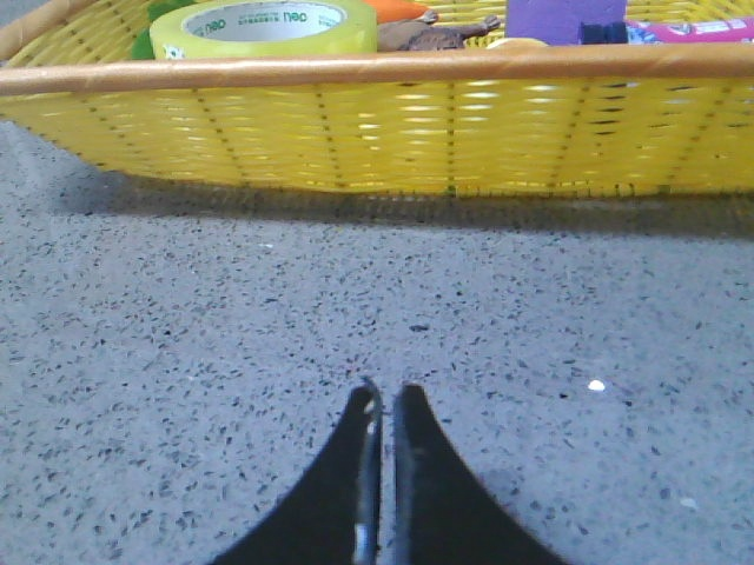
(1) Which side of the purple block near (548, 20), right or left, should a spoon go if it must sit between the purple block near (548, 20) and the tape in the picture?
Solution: left
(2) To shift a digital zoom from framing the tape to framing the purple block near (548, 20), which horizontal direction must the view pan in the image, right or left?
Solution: right
